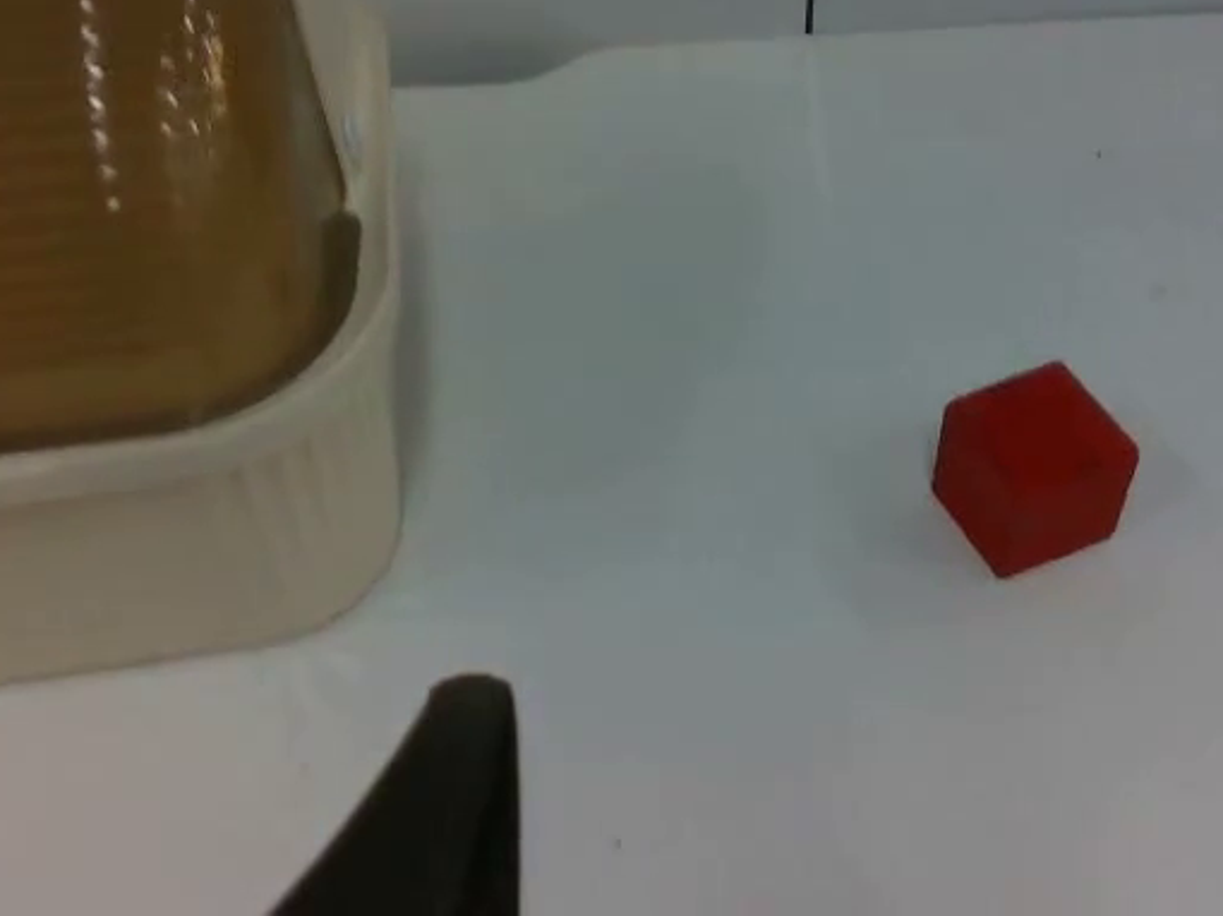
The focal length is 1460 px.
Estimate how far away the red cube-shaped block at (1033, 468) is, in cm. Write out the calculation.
Real span ≈ 7.3 cm
Opposite edges: (944, 503), (1123, 433)
Span in pixels = √((1123 − 944)² + (503 − 433)²) = 192 px
Distance from the camera = focal length × real span ÷ span in pixels = 1460 × 7.3 ÷ 192 = 55.5 cm
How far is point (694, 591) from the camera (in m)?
0.556
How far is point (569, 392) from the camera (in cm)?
63.1
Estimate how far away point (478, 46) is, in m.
0.807
